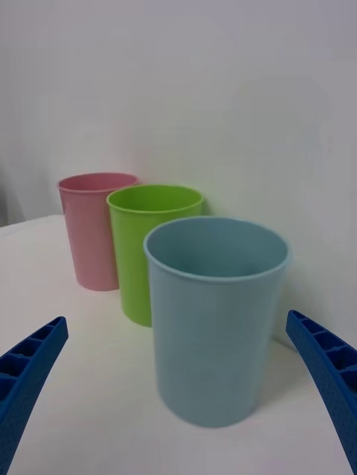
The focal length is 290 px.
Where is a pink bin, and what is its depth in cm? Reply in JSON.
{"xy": [85, 210], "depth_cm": 54.4}
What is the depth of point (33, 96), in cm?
92.0
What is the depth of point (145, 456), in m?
0.332
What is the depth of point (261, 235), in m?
0.370
